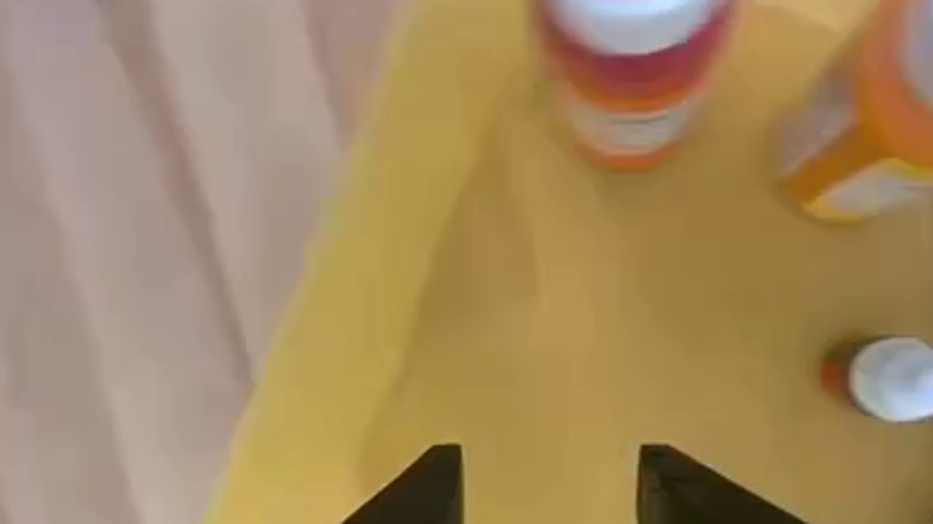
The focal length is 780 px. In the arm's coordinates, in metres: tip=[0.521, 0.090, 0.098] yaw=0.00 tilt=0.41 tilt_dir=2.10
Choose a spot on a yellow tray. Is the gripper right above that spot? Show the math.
Yellow tray: pixel (520, 384)
Spot straight below the gripper: (611, 427)
Error right in the image ≈ -0.025 m
Error up in the image ≈ 0.012 m
Image right, in the arm's axes = (cos(yaw), sin(yaw)) = (cos(0.00), sin(0.00)) = (1.000, 0.000)
Image up, in the arm's axes = (-sin(yaw), cos(yaw)) = (0.000, 1.000)
Move = error right × image right + error up × image up = -0.025 × (1.000, 0.000) + 0.012 × (0.000, 1.000) = (-0.025, 0.012) m
Goal = tip + move = (0.521, 0.090) + (-0.025, 0.012) = (0.496, 0.102) m
Distance to move = √((-0.025)² + 0.012²) = 0.028 m
Lined up (within 0.02 m)? 0.028 ≥ 0.02, so no
